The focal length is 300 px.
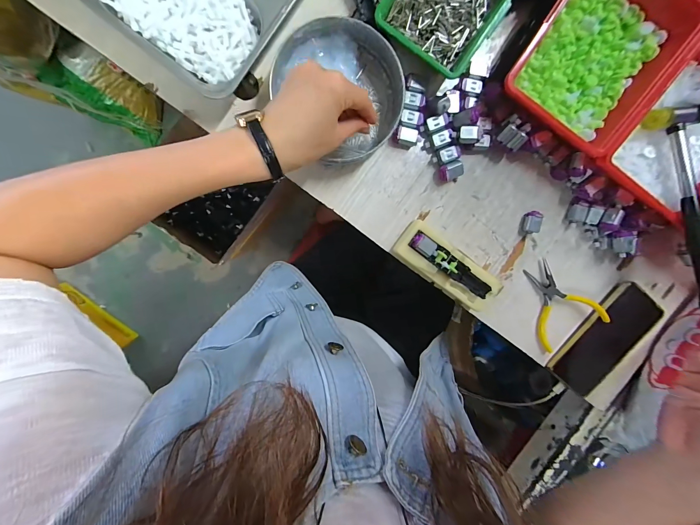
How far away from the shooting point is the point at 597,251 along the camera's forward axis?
40.6 centimetres

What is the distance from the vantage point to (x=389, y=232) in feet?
1.240

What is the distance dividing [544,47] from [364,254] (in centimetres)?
36.5

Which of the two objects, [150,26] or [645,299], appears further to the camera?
[645,299]

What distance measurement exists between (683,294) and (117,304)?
4.769 feet

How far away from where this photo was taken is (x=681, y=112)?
342 millimetres

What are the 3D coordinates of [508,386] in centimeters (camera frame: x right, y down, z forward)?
(46.0, 35.8, 85.8)

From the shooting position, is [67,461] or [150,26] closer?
[67,461]

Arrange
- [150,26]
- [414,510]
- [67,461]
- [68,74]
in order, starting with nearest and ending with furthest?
1. [67,461]
2. [414,510]
3. [150,26]
4. [68,74]

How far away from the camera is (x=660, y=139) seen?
1.181 ft

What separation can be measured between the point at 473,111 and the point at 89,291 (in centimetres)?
129.4

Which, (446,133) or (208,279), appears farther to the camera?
(208,279)

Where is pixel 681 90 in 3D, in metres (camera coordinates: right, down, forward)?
(0.391, -0.203, 0.349)

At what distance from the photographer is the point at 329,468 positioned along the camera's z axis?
0.652 ft

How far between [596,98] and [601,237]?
0.566 ft

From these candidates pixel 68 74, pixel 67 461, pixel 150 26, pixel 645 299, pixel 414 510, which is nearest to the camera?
pixel 67 461

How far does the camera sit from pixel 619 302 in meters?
0.430

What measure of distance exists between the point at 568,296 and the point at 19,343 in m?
0.524

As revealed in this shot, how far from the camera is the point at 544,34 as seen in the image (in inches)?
12.24

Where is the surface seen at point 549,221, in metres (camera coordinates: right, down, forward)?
(0.265, -0.054, 0.395)

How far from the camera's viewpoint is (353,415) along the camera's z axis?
0.236m

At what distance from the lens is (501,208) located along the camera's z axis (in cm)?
38.6

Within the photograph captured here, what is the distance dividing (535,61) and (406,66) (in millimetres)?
140
